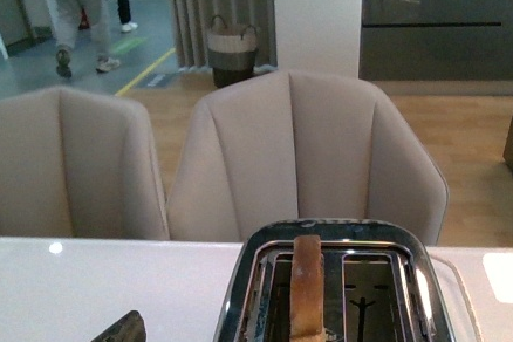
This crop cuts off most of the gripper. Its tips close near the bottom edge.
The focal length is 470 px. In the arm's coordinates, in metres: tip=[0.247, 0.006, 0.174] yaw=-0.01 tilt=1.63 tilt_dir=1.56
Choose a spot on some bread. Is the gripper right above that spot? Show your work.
Bread: at (307, 321)
Spot straight below the gripper: below the image
Offset right in the image: about -0.006 m
Offset up in the image: about 0.138 m
Image right, in the arm's axes = (cos(yaw), sin(yaw)) = (cos(-0.01), sin(-0.01)) = (1.000, -0.010)
Image up, in the arm's axes = (-sin(yaw), cos(yaw)) = (0.010, 1.000)
Move = offset right * image right + offset up * image up = -0.006 * (1.000, -0.010) + 0.138 * (0.010, 1.000) = (-0.005, 0.138) m
Goal = tip + move = (0.247, 0.006) + (-0.005, 0.138) = (0.242, 0.144) m
Distance to move = sqrt((-0.005)^2 + 0.138^2) = 0.138 m
Lined up (within 0.02 m)? 0.138 >= 0.02, so no
